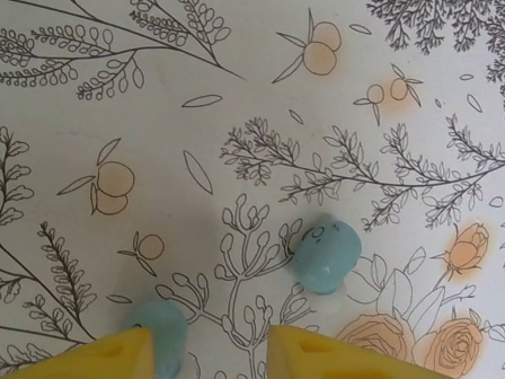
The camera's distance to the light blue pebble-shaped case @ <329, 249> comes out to 12 cm.
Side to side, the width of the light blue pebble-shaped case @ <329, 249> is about 2 cm.
